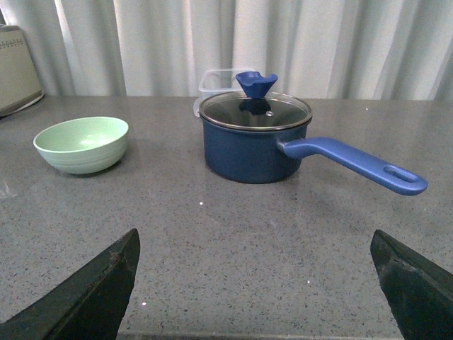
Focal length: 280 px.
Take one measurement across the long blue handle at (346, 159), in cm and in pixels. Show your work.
Real size ≈ 15.9 cm
Edge pixels: (290, 141), (426, 186)
Apparent size = √((426 - 290)² + (186 - 141)²) = 143 px
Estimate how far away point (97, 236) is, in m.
0.32
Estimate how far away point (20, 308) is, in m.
0.25
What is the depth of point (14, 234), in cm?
32.8
